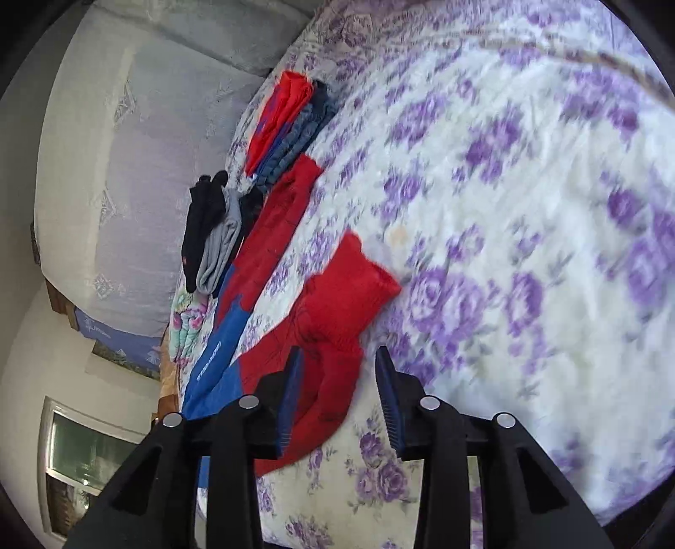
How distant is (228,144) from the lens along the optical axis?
72.2 cm

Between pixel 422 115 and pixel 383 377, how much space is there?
0.681 ft

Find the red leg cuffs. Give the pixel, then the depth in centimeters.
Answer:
(338, 313), 15.2 centimeters

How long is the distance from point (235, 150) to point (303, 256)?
0.671 metres

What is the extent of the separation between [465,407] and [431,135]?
0.591ft

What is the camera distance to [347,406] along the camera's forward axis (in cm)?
15.0

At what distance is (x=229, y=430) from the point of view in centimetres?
6.2

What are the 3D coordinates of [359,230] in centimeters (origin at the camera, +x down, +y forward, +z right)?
(-4.5, 20.1, 1.6)

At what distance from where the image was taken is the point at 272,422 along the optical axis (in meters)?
0.072

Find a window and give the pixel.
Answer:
(80, 460)

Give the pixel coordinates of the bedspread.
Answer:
(527, 211)

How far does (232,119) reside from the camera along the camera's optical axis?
2.162 ft

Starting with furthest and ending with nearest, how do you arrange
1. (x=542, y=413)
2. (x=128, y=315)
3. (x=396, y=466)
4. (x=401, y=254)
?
(x=128, y=315) > (x=401, y=254) > (x=396, y=466) > (x=542, y=413)

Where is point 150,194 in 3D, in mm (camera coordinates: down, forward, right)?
(-373, 779, -747)

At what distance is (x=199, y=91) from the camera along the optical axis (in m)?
0.550

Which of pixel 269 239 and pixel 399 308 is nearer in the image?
pixel 399 308

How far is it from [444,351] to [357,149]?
24.0cm

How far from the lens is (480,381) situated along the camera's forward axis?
9.0 centimetres

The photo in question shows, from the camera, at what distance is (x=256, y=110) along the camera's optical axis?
628 mm
